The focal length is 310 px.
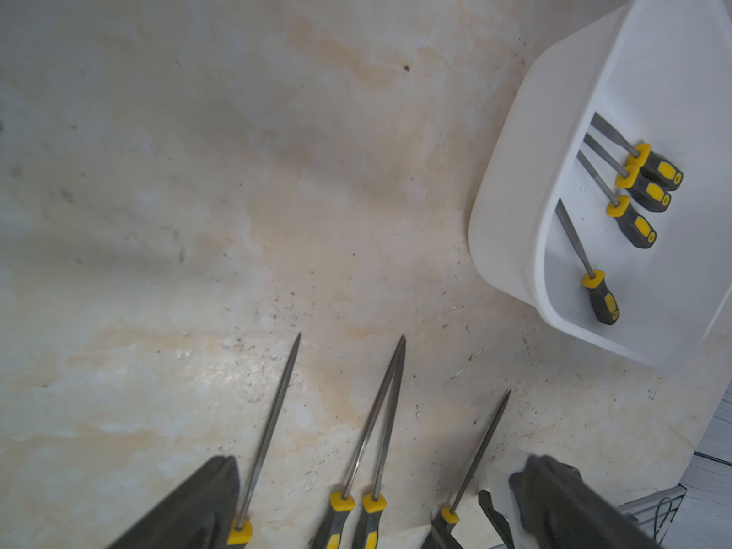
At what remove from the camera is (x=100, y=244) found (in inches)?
4.93

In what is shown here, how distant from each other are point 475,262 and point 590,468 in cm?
36.2

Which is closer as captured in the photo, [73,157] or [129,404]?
[73,157]

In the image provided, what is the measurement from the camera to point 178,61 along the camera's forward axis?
0.122 m

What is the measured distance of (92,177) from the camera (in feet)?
0.393

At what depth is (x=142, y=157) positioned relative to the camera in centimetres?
12.4

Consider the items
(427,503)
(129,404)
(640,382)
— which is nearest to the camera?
(129,404)

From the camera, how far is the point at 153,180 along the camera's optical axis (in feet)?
0.418

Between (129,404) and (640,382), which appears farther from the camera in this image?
(640,382)

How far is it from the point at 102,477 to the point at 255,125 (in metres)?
0.172

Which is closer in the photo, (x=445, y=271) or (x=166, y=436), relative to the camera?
(x=166, y=436)

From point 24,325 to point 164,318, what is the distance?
0.046 m

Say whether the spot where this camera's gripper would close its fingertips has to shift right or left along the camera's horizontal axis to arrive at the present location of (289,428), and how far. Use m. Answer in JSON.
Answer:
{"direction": "left", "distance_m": 0.046}

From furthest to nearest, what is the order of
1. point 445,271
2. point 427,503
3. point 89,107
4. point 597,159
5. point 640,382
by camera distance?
point 640,382 > point 427,503 > point 597,159 > point 445,271 > point 89,107

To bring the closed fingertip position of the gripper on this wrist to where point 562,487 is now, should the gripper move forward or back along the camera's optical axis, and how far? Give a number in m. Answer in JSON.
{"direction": "back", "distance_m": 0.024}

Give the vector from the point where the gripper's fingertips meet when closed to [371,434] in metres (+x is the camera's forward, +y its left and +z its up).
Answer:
(0.116, -0.003, -0.051)

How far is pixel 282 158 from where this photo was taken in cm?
14.5

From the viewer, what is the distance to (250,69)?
0.132 m

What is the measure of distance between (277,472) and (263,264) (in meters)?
0.123

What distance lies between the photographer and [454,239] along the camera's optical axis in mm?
198

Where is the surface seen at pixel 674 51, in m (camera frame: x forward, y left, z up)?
(0.171, -0.170, 0.115)

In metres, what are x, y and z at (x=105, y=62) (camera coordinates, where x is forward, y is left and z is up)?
(0.114, 0.094, 0.071)

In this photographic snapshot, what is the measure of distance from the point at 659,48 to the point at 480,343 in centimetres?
19.2

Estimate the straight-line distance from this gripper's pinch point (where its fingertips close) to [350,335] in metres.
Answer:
0.092

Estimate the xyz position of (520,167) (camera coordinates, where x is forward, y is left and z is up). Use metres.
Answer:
(0.161, -0.081, 0.052)

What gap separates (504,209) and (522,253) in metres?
0.027

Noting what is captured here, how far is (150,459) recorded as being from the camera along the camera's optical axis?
0.153 meters
